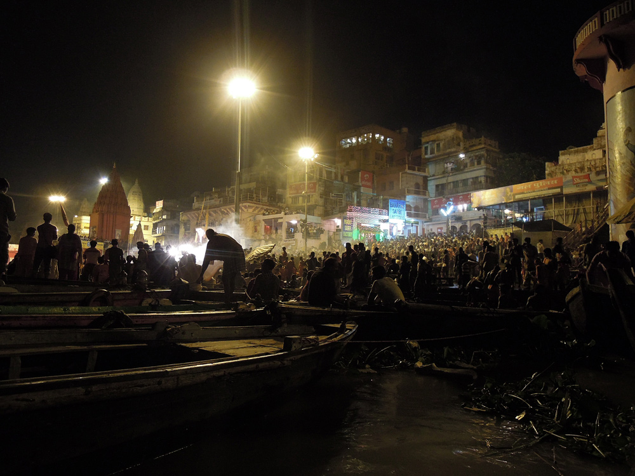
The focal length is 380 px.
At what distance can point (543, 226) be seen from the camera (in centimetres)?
2234

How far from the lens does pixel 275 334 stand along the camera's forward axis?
18.6ft

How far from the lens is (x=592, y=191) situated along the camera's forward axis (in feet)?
88.0

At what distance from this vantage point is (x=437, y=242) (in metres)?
29.0

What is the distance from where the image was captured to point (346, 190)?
5053 cm

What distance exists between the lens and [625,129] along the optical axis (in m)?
14.9

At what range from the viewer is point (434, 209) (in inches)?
1775

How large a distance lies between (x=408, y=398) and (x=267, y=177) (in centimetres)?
5047

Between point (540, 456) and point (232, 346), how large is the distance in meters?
3.66

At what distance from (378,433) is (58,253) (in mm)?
9884

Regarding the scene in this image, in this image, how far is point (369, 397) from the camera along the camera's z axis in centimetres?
575

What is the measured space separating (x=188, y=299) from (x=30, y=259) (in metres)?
4.87

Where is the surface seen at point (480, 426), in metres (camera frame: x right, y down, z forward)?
(1.98, 2.29, 4.64)

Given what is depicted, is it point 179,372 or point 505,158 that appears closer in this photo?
point 179,372

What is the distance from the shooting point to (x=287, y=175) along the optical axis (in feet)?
177

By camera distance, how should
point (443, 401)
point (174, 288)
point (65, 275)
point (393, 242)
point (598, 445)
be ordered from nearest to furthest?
1. point (598, 445)
2. point (443, 401)
3. point (174, 288)
4. point (65, 275)
5. point (393, 242)

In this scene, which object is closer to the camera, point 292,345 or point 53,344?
point 53,344

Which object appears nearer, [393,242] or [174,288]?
[174,288]

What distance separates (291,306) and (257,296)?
0.78m

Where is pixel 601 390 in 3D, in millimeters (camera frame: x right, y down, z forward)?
(4378, 2358, 5914)

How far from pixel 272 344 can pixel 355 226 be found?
35287 millimetres

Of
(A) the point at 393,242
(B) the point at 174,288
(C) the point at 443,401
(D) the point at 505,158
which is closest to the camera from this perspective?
(C) the point at 443,401

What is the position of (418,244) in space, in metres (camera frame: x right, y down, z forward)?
(7.89, 0.52, 30.03)
